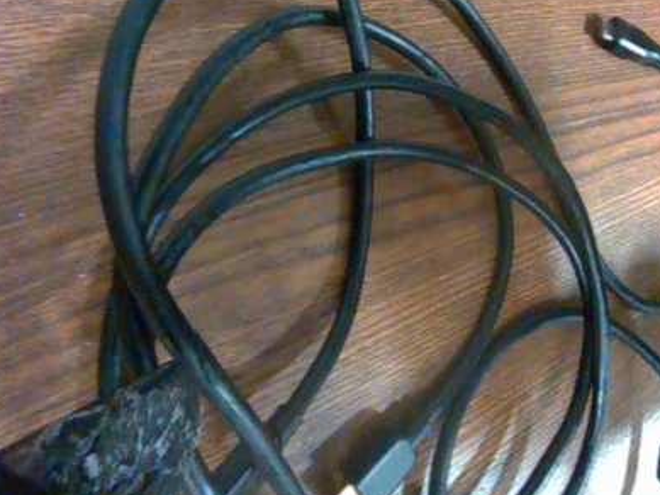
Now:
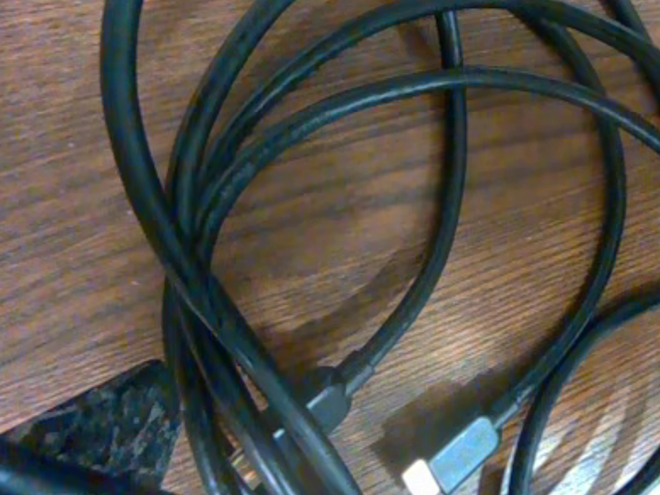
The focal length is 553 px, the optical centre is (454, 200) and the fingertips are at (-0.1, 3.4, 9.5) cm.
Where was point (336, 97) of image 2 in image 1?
[271, 164]
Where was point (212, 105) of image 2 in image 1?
[162, 166]
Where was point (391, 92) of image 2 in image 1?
[318, 160]
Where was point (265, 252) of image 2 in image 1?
[213, 305]
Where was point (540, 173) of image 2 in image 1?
[449, 220]
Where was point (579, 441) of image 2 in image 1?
[490, 450]
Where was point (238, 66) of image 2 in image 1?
[184, 129]
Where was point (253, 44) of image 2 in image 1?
[198, 107]
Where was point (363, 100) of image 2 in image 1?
[295, 167]
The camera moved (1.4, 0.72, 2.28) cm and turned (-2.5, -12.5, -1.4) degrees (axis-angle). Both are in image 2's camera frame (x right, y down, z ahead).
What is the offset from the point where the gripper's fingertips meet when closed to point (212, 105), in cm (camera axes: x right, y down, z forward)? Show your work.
In image 1: (162, 166)
Lens distortion: small
Corrected for the turn = (162, 166) rotated by (2.5, 12.5, 1.4) degrees = (303, 140)
Parallax in x = 303 − 212 = 91 px
Pixels from centre = 303 − 454 = -151 px
Depth = (focal length × move right − pixels from centre × move ahead) / parallax = (553 × 1.4 − (-151) × 2.28) / 91 = (774.2 − (-344.28)) / 91 = 1118.48 / 91 = 12.3 cm
Right of the camera = (x − centre x) × depth / focal length = (212 − 454) × 12.3 / 553 = -5.4 cm
Down from the camera = (y − centre y) × depth / focal length = (105 − 200) × 12.3 / 553 = -2.1 cm
From the fingertips = (right, down, depth) − fingertips = (-5.4, -2.1, 12.3) − (-0.1, 3.4, 9.5) = (-5.3, -5.5, 2.8) cm
Between the fingers? no
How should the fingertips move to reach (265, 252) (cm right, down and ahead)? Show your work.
In image 1: (213, 305)
Lens distortion: small
Corrected for the turn = (213, 305) rotated by (2.5, 12.5, 1.4) degrees = (345, 270)
Parallax in x = 345 − 265 = 80 px
Pixels from centre = 345 − 454 = -109 px
Depth = (focal length × move right − pixels from centre × move ahead) / parallax = (553 × 1.4 − (-109) × 2.28) / 80 = (774.2 − (-248.52)) / 80 = 1022.72 / 80 = 12.8 cm
Right of the camera = (x − centre x) × depth / focal length = (265 − 454) × 12.8 / 553 = -4.4 cm
Down from the camera = (y − centre y) × depth / focal length = (252 − 200) × 12.8 / 553 = 1.2 cm
From the fingertips = (right, down, depth) − fingertips = (-4.4, 1.2, 12.8) − (-0.1, 3.4, 9.5) = (-4.3, -2.2, 3.3) cm
Between the fingers? no
